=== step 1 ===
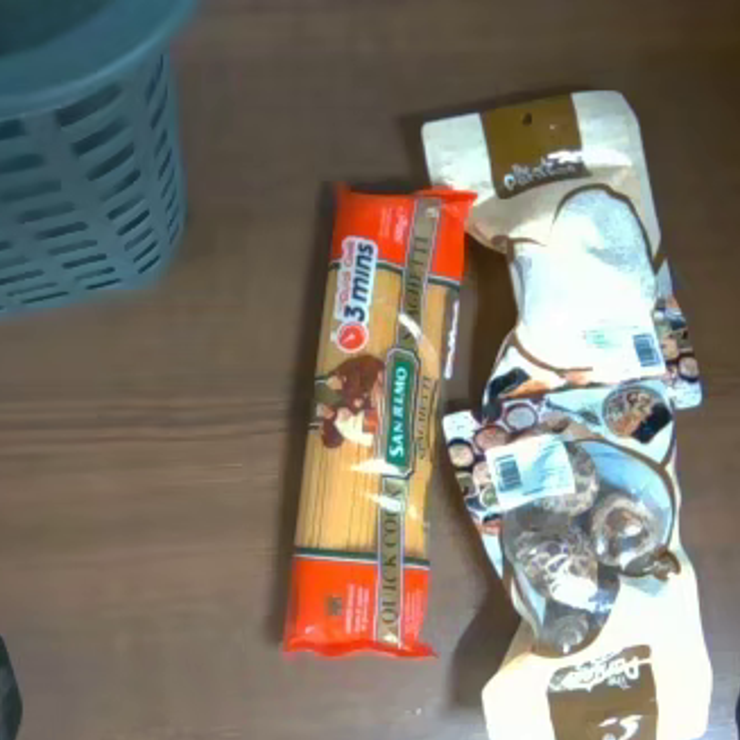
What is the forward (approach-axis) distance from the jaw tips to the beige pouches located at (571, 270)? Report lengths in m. 0.411m.
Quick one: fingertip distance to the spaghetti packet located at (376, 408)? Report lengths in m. 0.352m.
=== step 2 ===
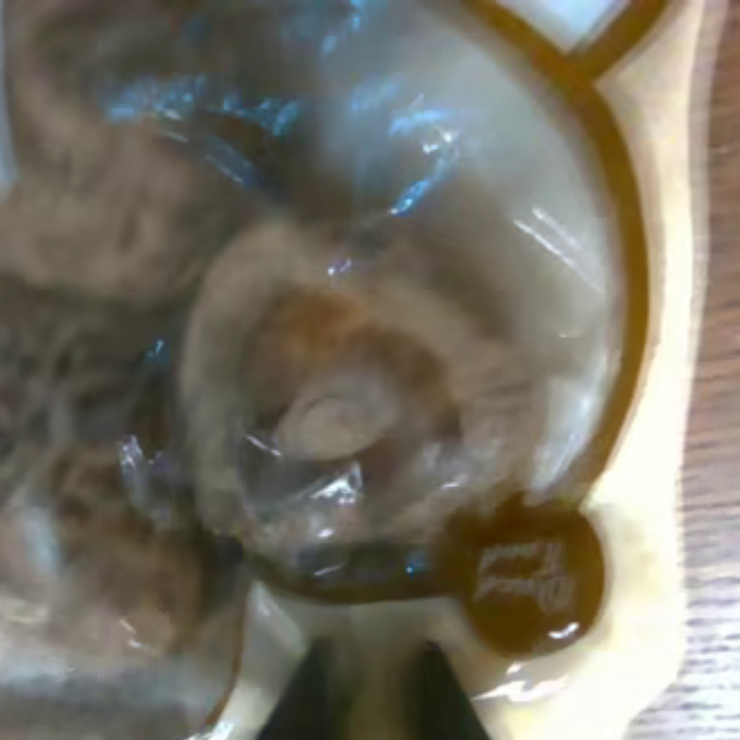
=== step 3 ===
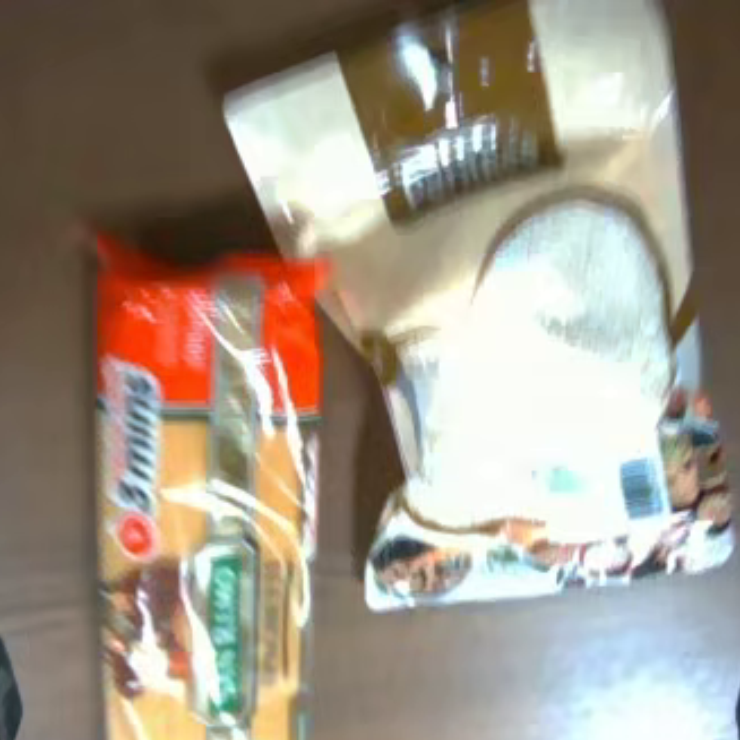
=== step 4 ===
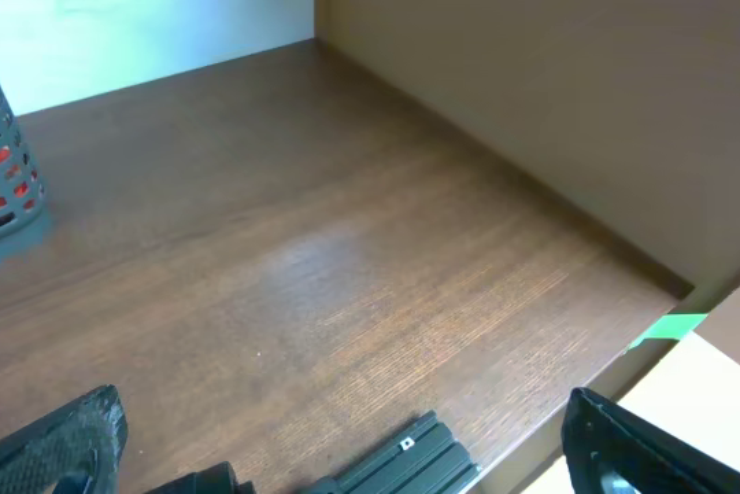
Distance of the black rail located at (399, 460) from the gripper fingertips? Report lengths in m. 0.295m.
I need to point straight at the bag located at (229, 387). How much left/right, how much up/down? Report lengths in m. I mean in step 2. Left by 0.021m, up by 0.031m.
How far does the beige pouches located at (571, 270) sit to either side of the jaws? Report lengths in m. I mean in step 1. Right by 0.124m.
